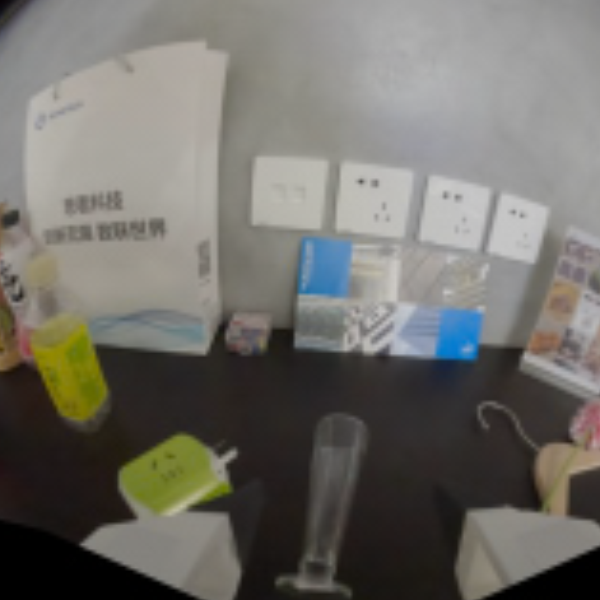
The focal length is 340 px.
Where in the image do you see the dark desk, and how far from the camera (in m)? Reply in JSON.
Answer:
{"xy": [410, 403], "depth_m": 0.329}

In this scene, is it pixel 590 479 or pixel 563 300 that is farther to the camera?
pixel 563 300

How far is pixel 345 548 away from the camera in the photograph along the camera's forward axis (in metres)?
0.19

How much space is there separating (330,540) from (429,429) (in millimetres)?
167

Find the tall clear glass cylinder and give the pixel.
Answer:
[330,498]

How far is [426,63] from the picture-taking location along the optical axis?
30.2 centimetres

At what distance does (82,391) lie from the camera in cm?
24.7

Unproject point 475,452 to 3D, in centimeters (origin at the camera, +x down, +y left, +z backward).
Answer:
(14.5, -16.5, -26.3)

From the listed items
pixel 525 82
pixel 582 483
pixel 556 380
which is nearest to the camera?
pixel 582 483

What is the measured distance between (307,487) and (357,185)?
0.32m

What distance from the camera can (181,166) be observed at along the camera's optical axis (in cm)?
29.0

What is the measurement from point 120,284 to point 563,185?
58.9 centimetres

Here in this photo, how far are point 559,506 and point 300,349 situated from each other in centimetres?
34.4

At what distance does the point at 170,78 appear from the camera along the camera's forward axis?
0.24 m

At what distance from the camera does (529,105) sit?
30.1cm

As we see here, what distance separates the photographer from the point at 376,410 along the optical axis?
12.52 inches

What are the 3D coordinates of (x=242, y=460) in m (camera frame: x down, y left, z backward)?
(0.134, 0.052, -0.257)

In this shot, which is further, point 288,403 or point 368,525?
point 288,403

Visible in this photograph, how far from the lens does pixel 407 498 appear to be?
22.3cm

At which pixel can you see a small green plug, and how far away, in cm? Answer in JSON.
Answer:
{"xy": [173, 471], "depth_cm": 18.6}
